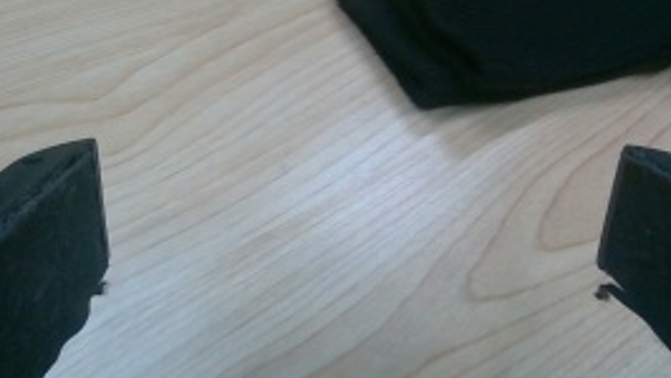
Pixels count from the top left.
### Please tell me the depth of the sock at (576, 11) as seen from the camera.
Roughly 0.215 meters.

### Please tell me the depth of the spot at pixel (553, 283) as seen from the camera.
Roughly 0.151 meters.

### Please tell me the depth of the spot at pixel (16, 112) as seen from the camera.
Roughly 0.166 meters.

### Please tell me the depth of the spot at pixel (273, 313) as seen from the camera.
Roughly 0.137 meters.

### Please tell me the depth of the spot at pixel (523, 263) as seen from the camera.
Roughly 0.154 meters.

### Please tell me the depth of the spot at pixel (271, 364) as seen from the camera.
Roughly 0.129 meters.

